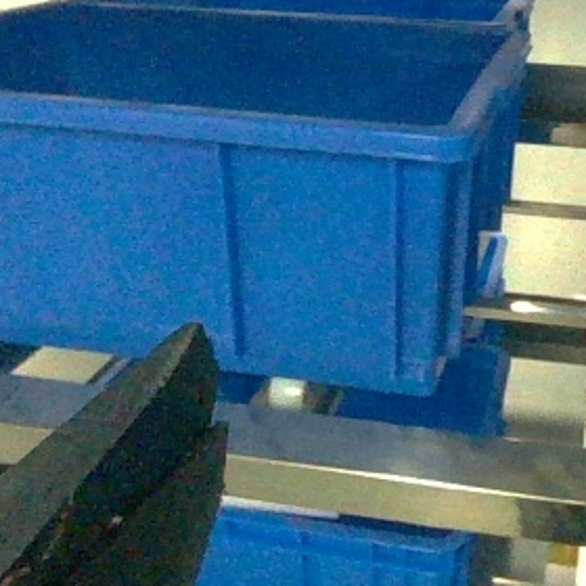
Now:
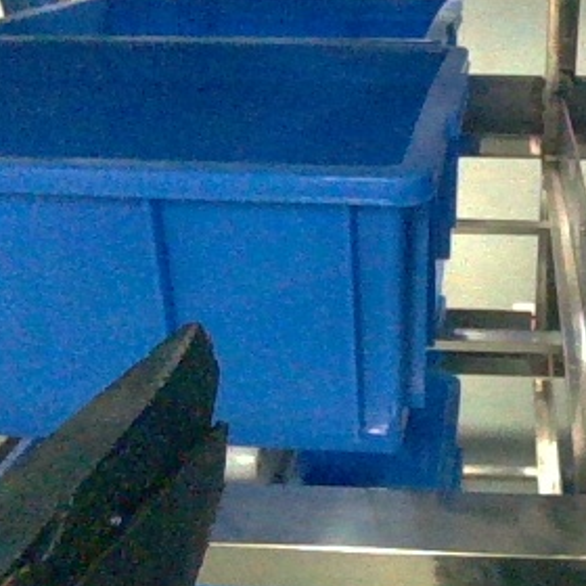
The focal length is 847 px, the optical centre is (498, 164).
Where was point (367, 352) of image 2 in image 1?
[407, 299]
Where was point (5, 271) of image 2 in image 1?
[94, 202]
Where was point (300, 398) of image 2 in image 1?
[345, 337]
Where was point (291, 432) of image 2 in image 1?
[334, 366]
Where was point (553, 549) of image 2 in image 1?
[567, 494]
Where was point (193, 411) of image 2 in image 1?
on the gripper
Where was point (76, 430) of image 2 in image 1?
on the gripper
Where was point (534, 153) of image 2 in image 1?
out of view
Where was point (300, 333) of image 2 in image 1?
[347, 276]
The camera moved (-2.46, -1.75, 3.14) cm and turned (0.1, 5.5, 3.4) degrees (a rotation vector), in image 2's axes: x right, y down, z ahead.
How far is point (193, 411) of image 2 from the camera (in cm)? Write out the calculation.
Same point in image 1: it moves with the camera, so can't triangulate
Depth by eye ≈ 9.2 cm
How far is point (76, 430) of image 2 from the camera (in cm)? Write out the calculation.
Same point in image 1: it moves with the camera, so can't triangulate
Depth by eye ≈ 7.9 cm
